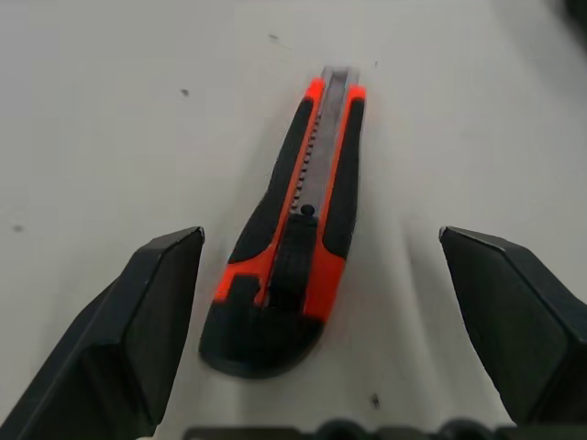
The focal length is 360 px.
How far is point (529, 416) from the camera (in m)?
0.07
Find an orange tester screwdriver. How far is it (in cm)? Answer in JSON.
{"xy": [276, 292], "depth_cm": 11.0}
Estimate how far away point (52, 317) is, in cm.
11.2
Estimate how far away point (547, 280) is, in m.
0.07
